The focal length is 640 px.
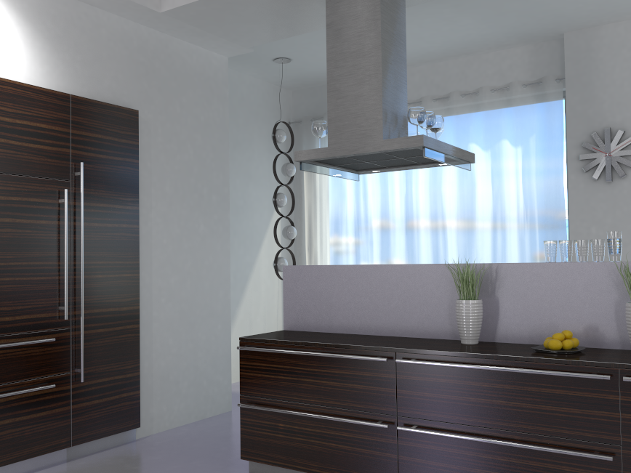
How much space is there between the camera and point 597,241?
337cm

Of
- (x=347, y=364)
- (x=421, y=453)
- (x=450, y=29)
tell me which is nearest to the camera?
(x=421, y=453)

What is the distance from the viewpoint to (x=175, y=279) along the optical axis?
526 cm

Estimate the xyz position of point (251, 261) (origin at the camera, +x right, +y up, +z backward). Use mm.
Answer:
(-734, -294, -7438)

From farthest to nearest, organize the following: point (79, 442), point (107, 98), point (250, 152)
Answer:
point (250, 152) > point (107, 98) > point (79, 442)

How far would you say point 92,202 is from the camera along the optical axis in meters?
4.55

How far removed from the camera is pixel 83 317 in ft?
14.4

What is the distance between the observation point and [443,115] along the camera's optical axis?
7.03 meters

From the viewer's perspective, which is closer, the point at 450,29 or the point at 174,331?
the point at 174,331

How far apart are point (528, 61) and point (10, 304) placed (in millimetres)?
5288

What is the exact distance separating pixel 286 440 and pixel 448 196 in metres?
3.86

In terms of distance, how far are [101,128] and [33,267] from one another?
1.12m

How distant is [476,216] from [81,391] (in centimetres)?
427

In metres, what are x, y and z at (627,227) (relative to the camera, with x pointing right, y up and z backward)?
(2.85, 0.08, -5.89)

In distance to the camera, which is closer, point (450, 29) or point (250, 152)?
point (450, 29)

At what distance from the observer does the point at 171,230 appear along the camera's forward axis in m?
5.25

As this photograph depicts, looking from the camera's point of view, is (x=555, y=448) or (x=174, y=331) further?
(x=174, y=331)

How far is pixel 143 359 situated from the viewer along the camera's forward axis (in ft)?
16.3

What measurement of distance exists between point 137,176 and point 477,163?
361 centimetres

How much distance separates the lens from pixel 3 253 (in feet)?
13.1

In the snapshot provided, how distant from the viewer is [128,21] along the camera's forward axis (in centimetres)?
495

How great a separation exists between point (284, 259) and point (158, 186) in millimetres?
1974

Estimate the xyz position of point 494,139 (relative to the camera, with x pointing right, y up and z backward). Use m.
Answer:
(1.85, 1.00, -6.67)
